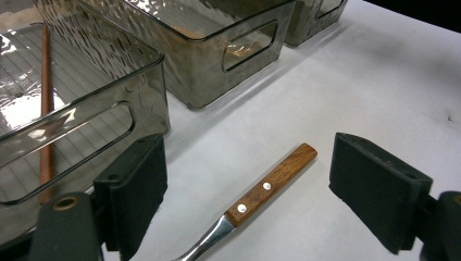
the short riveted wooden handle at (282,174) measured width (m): 0.013
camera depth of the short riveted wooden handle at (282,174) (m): 0.184
